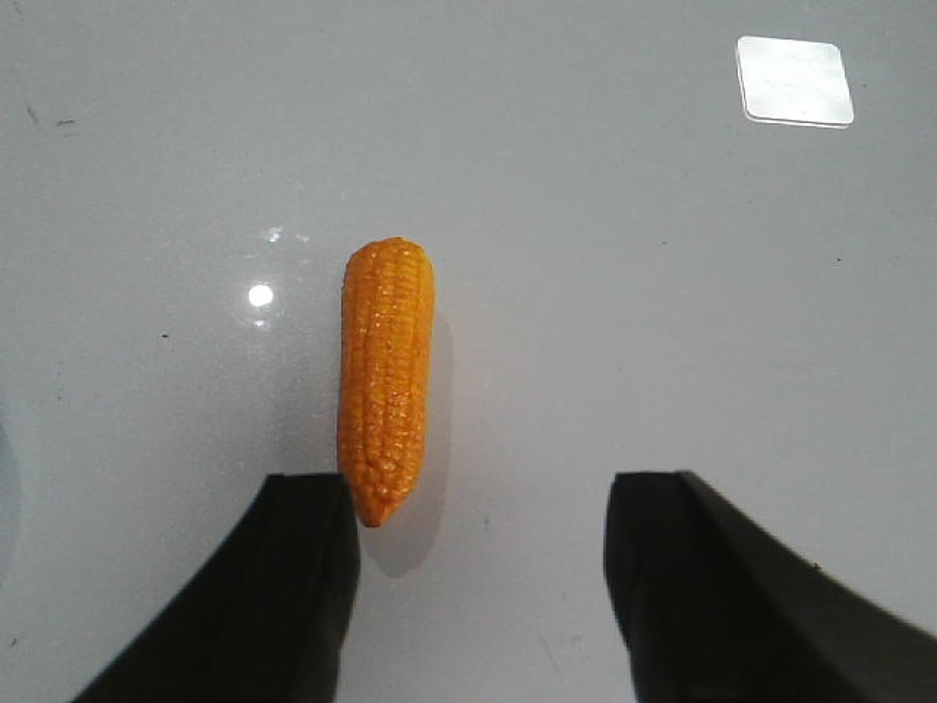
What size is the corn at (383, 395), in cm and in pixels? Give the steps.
Actual span ≈ 13.3 cm
Edges: (379, 525), (390, 240)
Span in pixels = √((390 − 379)² + (525 − 240)²) = 285 px
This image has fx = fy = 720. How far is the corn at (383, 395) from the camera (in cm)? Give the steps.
Depth = focal length × actual span / span in pixels = 720 × 13.3 / 285 = 33.6 cm
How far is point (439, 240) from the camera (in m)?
0.40
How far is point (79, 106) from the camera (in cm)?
43.1
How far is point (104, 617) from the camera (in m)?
0.30
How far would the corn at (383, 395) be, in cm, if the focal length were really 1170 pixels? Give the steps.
Depth = focal length × actual span / span in pixels = 1170 × 13.3 / 285 = 54.6 cm
